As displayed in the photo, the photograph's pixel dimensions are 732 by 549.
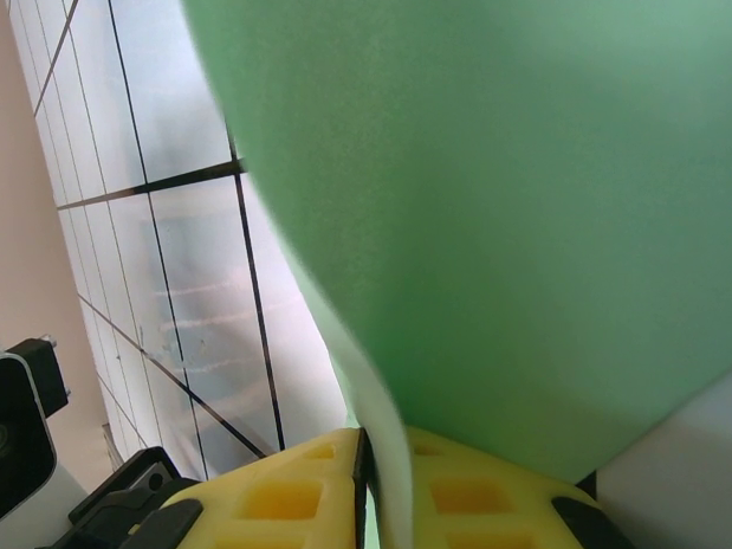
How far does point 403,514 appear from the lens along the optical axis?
2.89 inches

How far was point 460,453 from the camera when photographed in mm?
76

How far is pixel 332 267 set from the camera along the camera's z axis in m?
0.09

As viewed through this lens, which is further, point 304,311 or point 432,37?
point 304,311

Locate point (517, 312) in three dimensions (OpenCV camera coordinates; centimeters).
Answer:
(2.1, 0.5, 6.4)

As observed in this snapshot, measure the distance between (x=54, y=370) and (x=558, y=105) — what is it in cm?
14.6

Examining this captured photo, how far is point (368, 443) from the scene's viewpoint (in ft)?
0.28

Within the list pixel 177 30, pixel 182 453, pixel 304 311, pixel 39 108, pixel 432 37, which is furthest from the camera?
pixel 39 108

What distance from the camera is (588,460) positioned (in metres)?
0.06

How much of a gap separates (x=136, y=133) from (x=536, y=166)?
199mm

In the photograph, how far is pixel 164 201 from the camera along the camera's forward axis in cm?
19.4

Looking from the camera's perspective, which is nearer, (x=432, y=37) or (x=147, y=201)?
(x=432, y=37)

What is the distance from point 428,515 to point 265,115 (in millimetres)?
74

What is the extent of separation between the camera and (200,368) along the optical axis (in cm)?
20.5

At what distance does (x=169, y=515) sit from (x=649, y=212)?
6.9 cm

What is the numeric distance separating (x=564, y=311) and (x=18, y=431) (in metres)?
0.14

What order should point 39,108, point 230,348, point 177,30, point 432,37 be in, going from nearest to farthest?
point 432,37 → point 177,30 → point 230,348 → point 39,108

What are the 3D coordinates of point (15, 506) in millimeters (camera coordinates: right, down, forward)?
(-94, 63, 124)

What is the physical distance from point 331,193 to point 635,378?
0.05m

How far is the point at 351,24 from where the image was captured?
71 millimetres

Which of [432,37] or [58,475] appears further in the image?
[58,475]

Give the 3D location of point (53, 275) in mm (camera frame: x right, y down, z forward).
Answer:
(-416, 1, 617)

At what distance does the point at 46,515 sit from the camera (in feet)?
0.48
